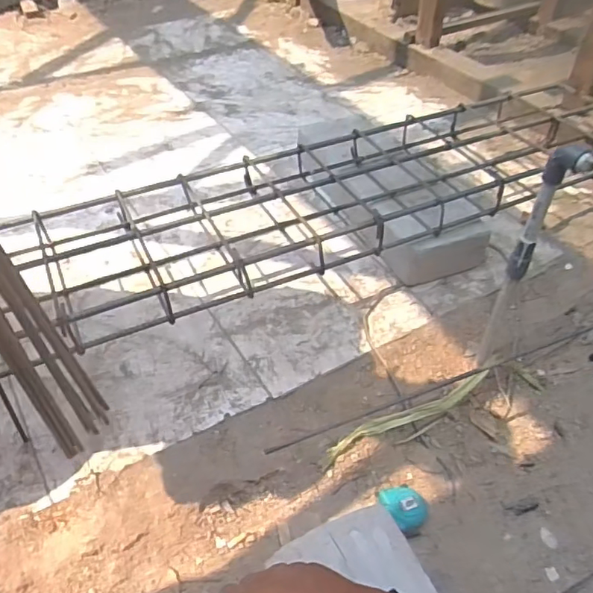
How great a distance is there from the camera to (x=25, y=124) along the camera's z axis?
1710mm

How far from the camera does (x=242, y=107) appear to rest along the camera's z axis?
183.4 cm

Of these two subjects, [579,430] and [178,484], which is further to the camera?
[579,430]

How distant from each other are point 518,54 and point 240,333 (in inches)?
79.54

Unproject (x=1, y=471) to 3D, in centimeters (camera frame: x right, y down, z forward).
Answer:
(-48.2, 28.6, 84.7)

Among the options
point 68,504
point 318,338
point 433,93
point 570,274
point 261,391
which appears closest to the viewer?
point 68,504

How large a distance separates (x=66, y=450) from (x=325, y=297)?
0.587m

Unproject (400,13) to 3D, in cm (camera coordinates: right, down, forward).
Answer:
(44.2, -119.0, 240.1)

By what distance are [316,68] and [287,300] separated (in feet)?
4.108

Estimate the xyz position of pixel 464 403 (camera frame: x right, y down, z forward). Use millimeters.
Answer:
(325, 210, 1029)

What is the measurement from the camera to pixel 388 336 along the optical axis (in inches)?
42.13

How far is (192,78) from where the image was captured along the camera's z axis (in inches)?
77.90

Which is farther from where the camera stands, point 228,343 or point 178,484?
point 228,343

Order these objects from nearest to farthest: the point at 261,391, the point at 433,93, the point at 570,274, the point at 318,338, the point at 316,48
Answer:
the point at 261,391
the point at 318,338
the point at 570,274
the point at 433,93
the point at 316,48

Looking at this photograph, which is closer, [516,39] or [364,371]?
[364,371]

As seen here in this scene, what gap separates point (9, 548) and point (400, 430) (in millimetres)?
663

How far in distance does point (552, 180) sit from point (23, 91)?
5.880 ft

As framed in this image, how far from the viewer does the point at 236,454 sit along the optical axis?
89.3 centimetres

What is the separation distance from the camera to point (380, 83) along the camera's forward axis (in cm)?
196.2

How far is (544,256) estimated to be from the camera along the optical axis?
128.1 cm

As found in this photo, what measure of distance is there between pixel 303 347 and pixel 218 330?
7.01 inches

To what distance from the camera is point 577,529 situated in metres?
0.857

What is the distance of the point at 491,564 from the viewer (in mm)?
812
